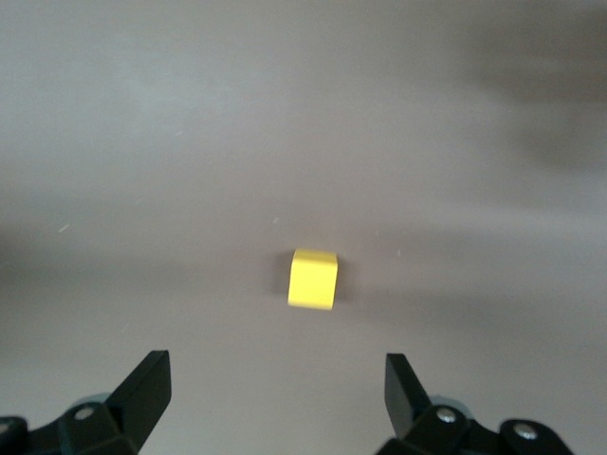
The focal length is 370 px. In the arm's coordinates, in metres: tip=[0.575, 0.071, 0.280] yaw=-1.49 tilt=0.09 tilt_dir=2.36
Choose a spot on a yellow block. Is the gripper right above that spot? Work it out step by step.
Yellow block: at (313, 267)
Spot straight below the gripper: (310, 238)
Offset right in the picture ≈ 0.006 m
Offset up in the picture ≈ -0.024 m
Picture right, in the arm's axes = (cos(yaw), sin(yaw)) = (cos(-1.49), sin(-1.49)) = (0.081, -0.997)
Picture up, in the arm's axes = (-sin(yaw), cos(yaw)) = (0.997, 0.081)
Move = offset right * picture right + offset up * picture up = 0.006 * (0.081, -0.997) + (-0.024) * (0.997, 0.081) = (-0.023, -0.008) m
New position = tip + move = (0.575, 0.071) + (-0.023, -0.008) = (0.552, 0.063) m
Length of the move = sqrt((-0.023)^2 + (-0.008)^2) = 0.024 m
Lined up (within 0.02 m)? 0.024 >= 0.02, so no
